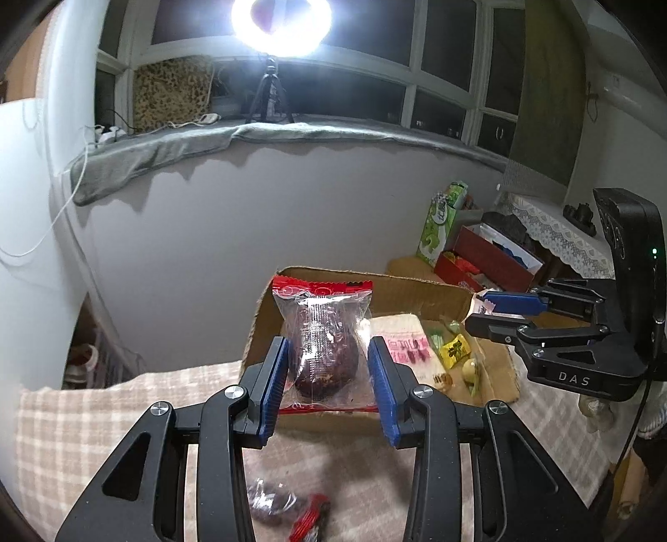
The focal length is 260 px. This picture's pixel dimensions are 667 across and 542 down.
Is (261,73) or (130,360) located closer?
(130,360)

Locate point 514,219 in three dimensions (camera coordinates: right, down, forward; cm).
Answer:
(83.0, -25.7, 91.0)

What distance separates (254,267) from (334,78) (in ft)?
3.715

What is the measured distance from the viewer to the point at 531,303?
158 mm

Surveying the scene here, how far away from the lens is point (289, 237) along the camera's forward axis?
0.662 metres

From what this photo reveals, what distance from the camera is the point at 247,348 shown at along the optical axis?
0.201 metres

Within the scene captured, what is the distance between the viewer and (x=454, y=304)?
310 mm

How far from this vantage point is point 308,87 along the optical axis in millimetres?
1054

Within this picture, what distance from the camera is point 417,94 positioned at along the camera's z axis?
128.7 cm

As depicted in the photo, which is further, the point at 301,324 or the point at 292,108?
the point at 292,108

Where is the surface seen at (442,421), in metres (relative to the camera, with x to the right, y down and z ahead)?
(0.034, 0.043, 0.063)

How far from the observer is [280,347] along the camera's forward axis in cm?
10.8

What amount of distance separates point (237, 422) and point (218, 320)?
715mm

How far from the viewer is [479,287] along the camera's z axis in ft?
2.287

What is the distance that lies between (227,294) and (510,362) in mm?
665

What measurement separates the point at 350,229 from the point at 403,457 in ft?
2.068

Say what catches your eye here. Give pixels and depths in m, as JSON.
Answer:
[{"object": "cardboard box", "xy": [417, 288], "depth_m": 0.303}]

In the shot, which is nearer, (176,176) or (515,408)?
(515,408)
